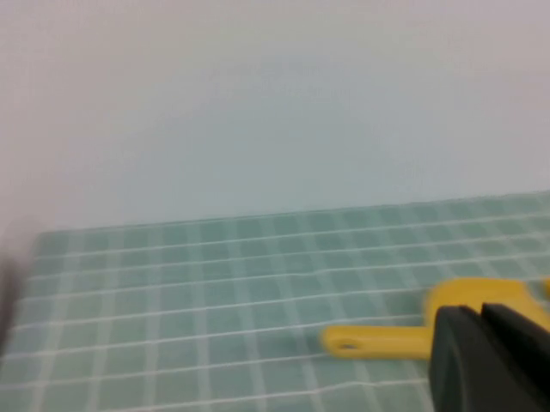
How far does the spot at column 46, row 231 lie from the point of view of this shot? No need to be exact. 0.72 m
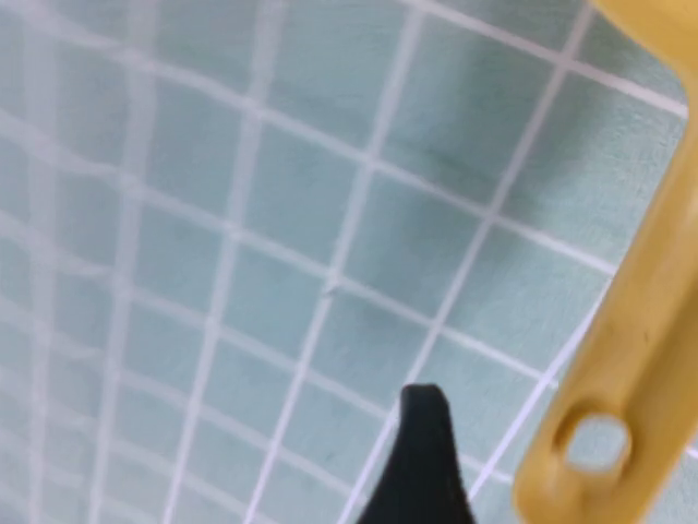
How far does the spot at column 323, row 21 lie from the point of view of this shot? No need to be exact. 0.24 m
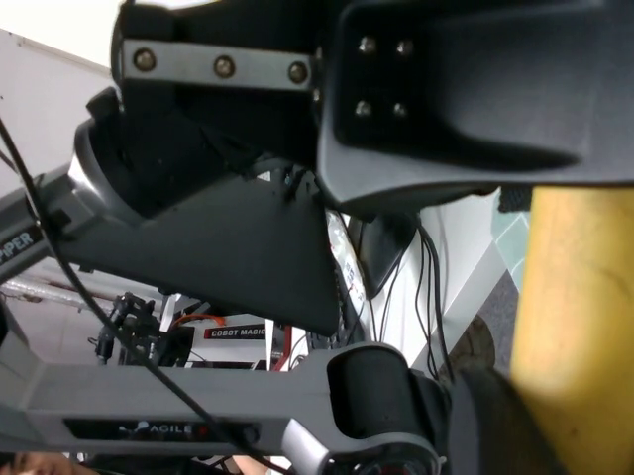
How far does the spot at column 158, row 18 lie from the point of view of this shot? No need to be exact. 0.15 m
